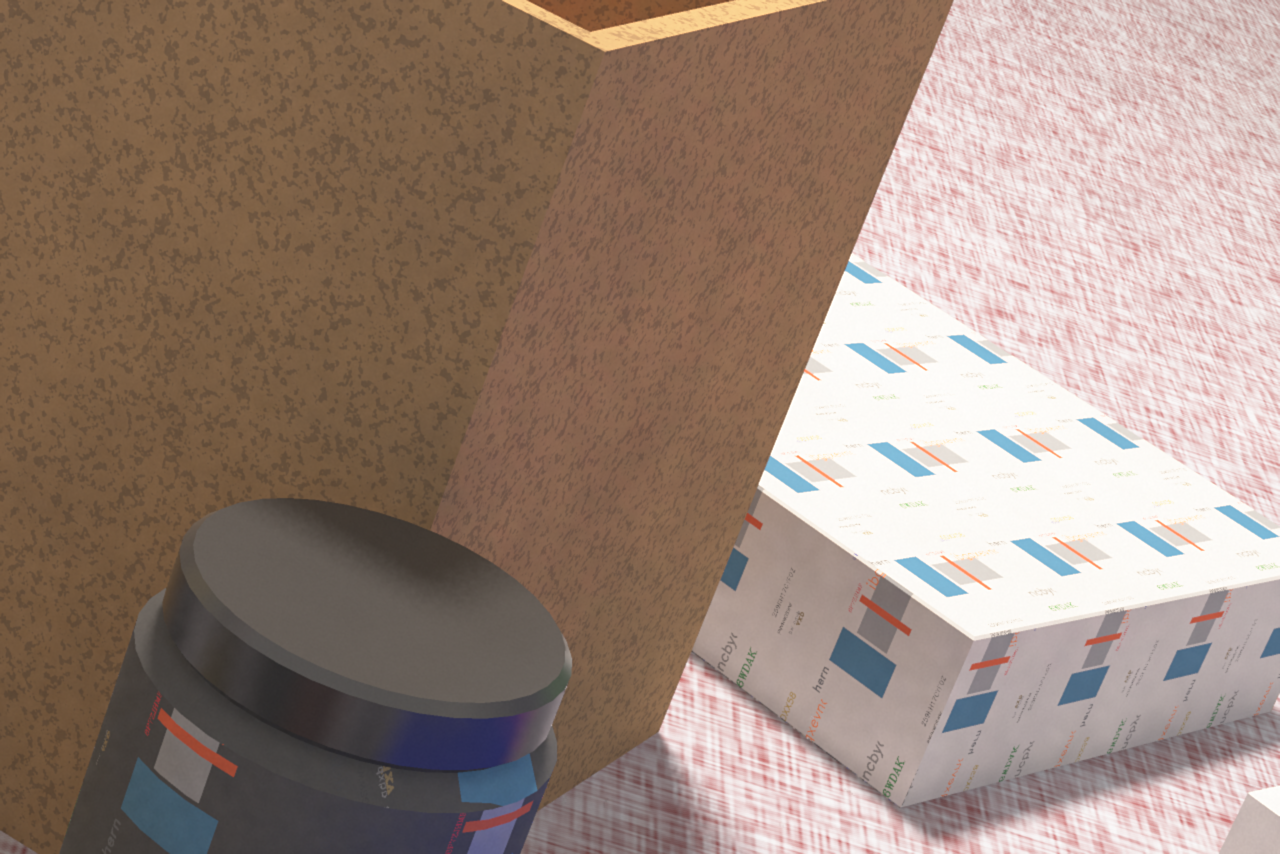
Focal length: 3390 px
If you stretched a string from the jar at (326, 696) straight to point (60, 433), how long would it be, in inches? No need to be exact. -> 6 inches.
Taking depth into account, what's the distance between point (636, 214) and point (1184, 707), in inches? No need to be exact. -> 15 inches.
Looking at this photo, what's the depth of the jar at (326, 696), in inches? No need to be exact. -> 23 inches.
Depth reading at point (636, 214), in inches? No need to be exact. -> 28 inches.
